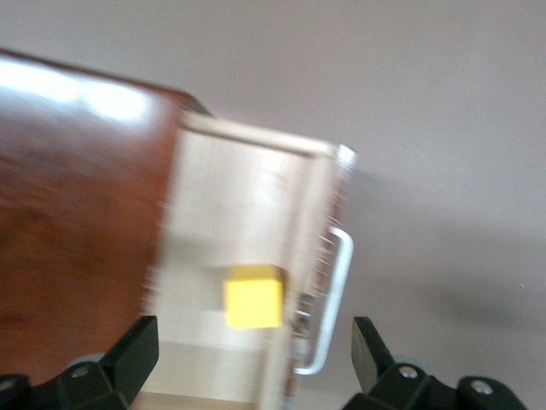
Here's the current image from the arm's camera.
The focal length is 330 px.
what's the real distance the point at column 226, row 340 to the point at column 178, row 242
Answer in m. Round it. 0.11
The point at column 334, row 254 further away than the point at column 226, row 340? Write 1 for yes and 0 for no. 1
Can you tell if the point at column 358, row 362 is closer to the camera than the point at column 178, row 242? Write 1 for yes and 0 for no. 1
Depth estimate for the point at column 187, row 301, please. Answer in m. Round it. 0.33
